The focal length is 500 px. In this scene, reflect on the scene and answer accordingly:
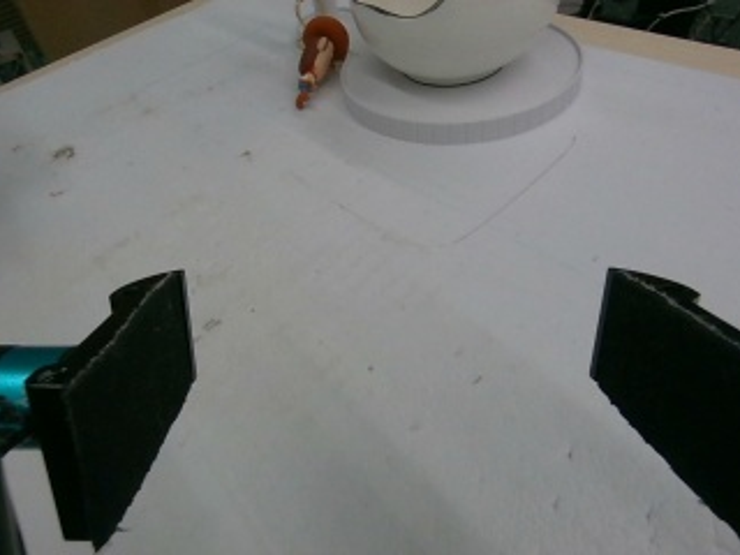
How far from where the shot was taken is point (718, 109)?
1.010 feet

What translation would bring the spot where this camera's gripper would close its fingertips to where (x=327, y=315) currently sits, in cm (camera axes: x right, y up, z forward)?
(-2.2, -1.2, 12.5)

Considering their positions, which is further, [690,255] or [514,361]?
[690,255]

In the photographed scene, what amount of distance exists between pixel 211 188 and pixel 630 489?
0.271 m

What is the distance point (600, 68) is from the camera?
0.356 metres

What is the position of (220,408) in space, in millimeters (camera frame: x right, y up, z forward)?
(-64, -56, 211)

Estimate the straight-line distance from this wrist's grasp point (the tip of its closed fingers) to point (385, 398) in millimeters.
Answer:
102

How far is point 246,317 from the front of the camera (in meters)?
0.242

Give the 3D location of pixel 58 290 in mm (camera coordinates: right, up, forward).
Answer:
(-175, -7, 272)

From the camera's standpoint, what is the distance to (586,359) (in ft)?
0.681

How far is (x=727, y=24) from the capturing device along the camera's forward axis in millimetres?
1359

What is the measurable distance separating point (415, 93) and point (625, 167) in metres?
0.138

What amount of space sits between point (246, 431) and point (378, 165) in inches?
7.12

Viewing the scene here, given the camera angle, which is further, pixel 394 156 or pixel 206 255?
pixel 394 156

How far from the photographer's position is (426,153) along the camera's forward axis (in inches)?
12.35

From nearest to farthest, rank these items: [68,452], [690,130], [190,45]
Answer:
1. [68,452]
2. [690,130]
3. [190,45]

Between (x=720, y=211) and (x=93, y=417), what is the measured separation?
0.284m

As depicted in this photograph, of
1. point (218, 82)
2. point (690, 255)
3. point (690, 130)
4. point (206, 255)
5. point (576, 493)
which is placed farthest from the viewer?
point (218, 82)

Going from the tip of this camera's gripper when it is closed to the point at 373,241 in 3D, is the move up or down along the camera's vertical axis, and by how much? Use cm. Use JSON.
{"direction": "up", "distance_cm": 2.5}

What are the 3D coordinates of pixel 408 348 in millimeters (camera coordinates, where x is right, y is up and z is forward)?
(16, -31, 221)

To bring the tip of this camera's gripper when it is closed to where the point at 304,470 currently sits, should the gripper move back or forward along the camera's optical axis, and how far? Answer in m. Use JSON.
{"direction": "forward", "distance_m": 0.076}

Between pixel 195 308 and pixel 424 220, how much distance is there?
128 mm

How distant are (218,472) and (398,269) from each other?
124 mm

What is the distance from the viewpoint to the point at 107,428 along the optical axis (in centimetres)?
6.8

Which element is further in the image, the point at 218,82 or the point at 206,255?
the point at 218,82

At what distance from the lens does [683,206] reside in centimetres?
25.8

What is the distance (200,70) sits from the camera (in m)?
0.442
